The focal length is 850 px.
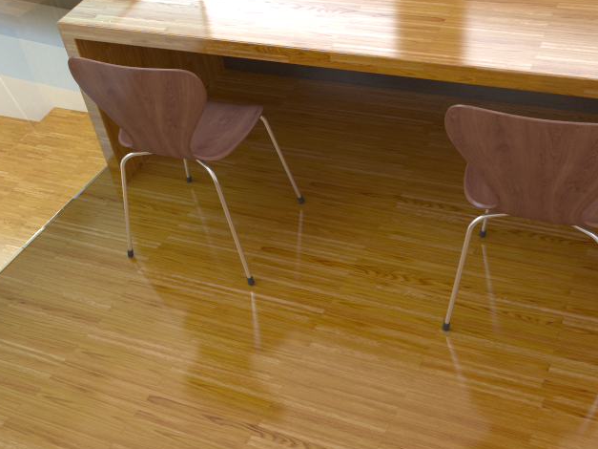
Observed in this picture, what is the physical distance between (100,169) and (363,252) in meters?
1.00

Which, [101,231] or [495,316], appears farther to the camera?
[101,231]

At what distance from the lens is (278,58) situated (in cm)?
218

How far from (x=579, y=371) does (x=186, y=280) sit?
109 cm

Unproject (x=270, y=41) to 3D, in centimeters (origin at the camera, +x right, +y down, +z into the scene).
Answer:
(-7, -47, 218)

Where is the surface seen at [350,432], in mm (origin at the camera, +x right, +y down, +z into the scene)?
(120, 483, 1988)

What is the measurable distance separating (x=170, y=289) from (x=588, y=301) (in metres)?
1.14

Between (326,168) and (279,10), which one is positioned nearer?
(279,10)

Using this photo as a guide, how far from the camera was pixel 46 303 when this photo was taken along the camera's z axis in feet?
8.02

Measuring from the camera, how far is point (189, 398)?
2123 millimetres

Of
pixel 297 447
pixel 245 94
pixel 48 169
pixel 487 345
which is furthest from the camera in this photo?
pixel 245 94

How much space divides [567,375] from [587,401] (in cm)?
8

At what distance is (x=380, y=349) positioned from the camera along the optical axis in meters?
2.16

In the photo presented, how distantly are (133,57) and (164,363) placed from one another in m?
1.05

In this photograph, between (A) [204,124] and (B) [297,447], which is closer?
(B) [297,447]

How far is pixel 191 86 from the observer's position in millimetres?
1976

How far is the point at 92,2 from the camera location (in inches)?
98.1

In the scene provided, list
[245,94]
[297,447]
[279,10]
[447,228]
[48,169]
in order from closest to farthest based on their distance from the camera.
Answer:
[297,447], [279,10], [447,228], [48,169], [245,94]

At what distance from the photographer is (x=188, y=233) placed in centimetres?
258

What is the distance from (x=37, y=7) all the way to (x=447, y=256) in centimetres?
138

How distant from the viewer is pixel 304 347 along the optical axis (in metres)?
2.19

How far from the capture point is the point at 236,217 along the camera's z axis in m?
2.61

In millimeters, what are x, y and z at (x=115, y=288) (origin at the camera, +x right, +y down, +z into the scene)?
(-531, 183, 2453)
